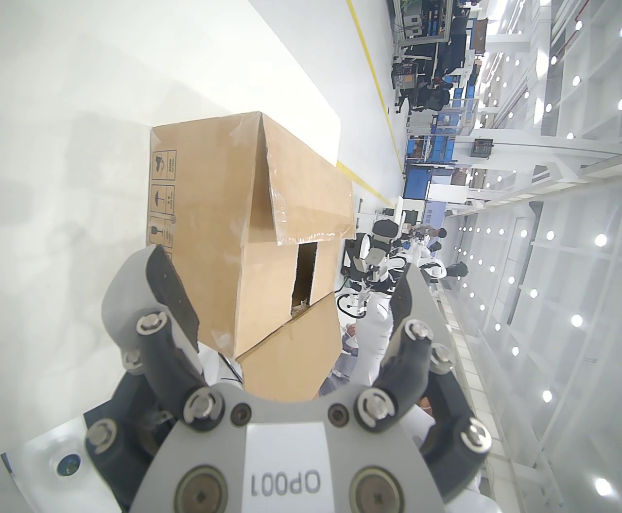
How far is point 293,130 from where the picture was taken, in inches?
21.5

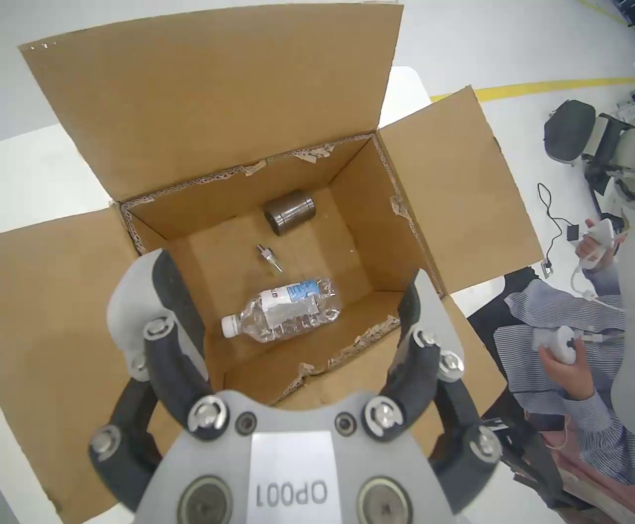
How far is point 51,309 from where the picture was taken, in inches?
6.7

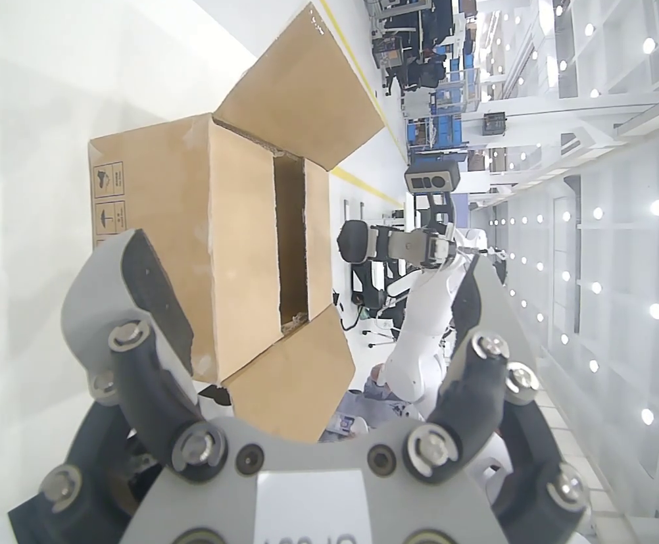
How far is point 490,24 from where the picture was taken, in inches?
247.5

